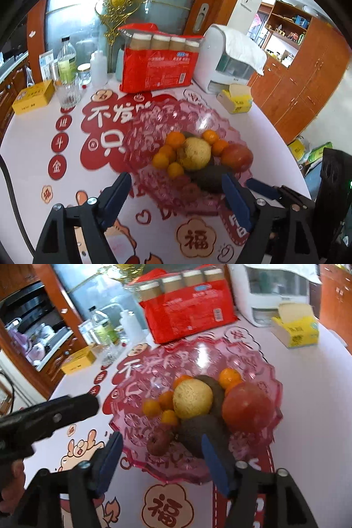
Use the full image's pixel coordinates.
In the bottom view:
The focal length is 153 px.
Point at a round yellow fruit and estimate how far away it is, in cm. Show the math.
Pixel: (191, 399)
Opposite edges: (173, 401), (212, 394)
Size in the image = √((212 − 173)² + (401 − 394)²) = 40 px
Real size ≈ 5.9 cm
Distance from the camera = focal length × real size ÷ size in the image = 153 × 5.9 ÷ 40 = 22.6 cm
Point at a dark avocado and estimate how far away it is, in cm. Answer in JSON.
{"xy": [197, 429], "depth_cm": 16.9}
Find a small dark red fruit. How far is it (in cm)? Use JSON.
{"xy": [158, 443], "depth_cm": 19.9}
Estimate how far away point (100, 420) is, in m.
0.35
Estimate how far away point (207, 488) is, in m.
0.18
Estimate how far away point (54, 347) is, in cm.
123.9
